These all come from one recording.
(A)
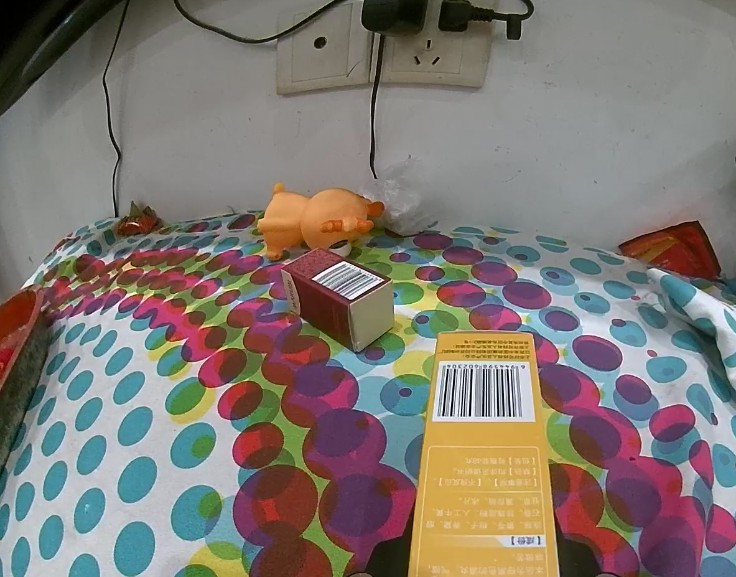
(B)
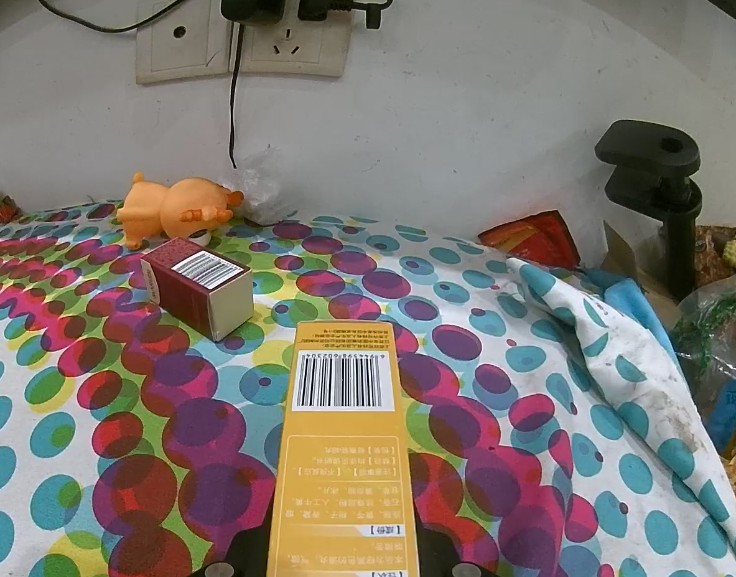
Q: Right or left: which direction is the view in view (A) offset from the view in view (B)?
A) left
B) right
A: A)
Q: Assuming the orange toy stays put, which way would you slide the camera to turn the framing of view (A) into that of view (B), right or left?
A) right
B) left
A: A)
